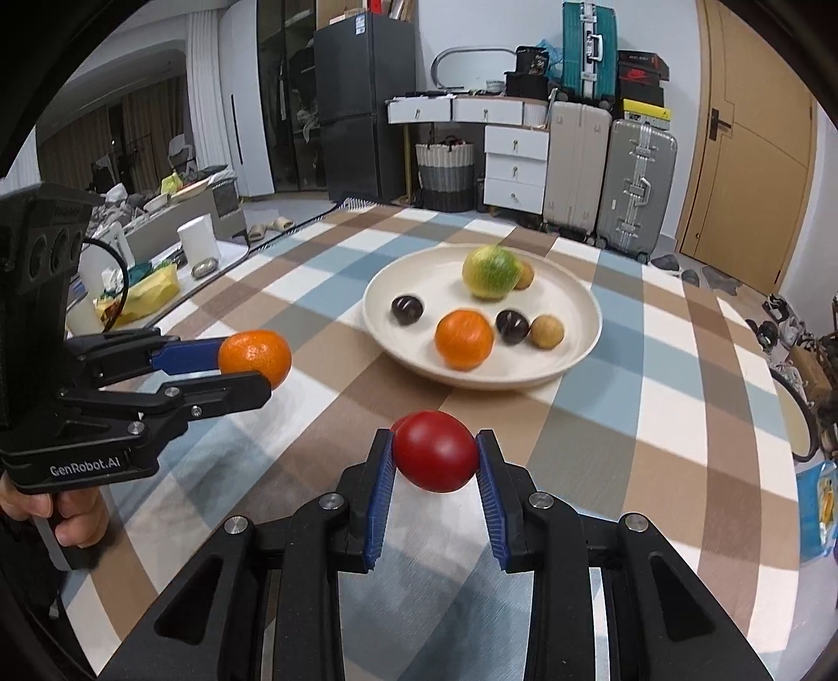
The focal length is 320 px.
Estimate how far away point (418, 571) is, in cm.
13.3
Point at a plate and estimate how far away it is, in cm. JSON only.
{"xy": [429, 275], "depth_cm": 31.8}
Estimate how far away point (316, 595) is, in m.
0.05
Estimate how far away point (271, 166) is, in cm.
228.3
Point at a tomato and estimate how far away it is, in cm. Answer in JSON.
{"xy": [434, 450], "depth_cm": 10.5}
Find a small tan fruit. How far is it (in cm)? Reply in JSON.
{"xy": [545, 329], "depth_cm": 23.0}
